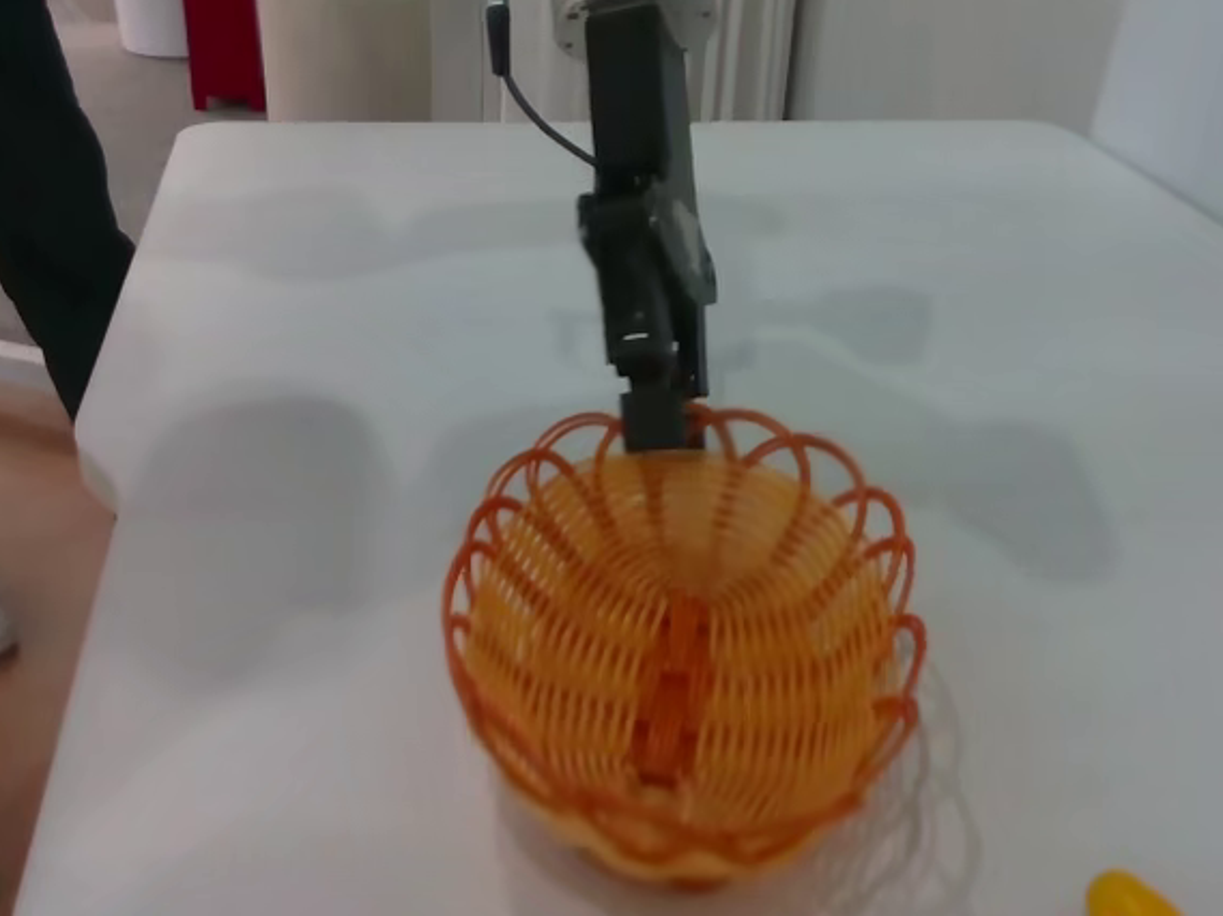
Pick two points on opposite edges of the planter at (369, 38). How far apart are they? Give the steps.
Physical span ≈ 30.2 cm
Edge pixels: (261, 38), (428, 38)
Span in pixels = 428 − 261 = 167 px
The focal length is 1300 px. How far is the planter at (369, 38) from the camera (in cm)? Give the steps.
Distance = focal length × physical span / span in pixels = 1300 × 30.2 / 167 = 235.1 cm
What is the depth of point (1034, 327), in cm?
60.3
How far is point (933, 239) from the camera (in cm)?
69.9
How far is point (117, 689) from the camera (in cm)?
36.5
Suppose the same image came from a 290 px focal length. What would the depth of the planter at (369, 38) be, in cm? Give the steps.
Distance = focal length × physical span / span in pixels = 290 × 30.2 / 167 = 52.4 cm
